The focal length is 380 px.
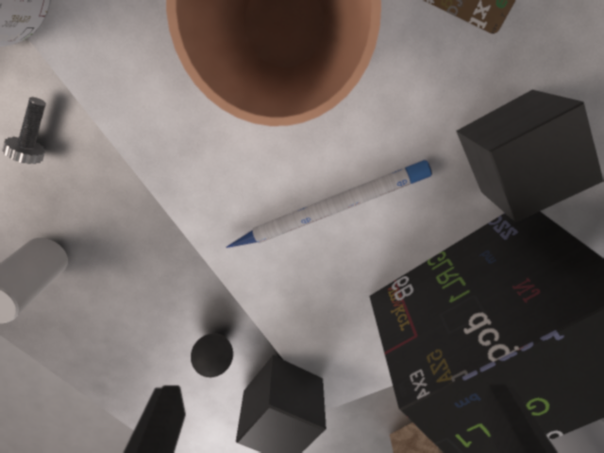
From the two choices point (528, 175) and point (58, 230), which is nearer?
point (528, 175)

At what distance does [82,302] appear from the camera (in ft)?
0.904

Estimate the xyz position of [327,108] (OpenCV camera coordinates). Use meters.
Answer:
(0.009, -0.040, 0.129)

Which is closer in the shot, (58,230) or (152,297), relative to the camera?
(58,230)

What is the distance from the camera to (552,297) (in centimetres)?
17.9

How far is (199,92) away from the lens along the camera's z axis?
0.211 meters

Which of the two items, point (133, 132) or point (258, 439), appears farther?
point (258, 439)

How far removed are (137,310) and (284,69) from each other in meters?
0.198

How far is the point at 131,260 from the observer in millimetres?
260

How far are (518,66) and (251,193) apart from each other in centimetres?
16.5

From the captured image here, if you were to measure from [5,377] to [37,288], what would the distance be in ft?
5.674

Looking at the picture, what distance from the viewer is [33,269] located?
0.748 feet

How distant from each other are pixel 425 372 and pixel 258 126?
160mm

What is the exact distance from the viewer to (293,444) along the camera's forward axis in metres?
0.274

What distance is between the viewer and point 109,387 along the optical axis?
31.5cm

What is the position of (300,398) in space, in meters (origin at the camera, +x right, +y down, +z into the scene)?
(-0.001, 0.125, 0.277)

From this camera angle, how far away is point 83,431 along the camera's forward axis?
1662mm

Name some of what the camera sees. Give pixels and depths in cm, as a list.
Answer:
- bolt [28,136]: 20.9 cm
- ball [211,355]: 26.4 cm
- pen [337,203]: 23.0 cm
- block [281,409]: 26.0 cm
- cup [275,53]: 19.8 cm
- box [497,331]: 18.5 cm
